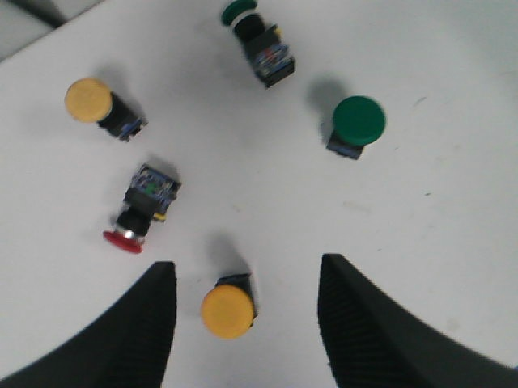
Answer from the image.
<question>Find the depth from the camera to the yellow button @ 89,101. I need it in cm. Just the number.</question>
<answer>31.6</answer>
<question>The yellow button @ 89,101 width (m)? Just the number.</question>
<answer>0.038</answer>
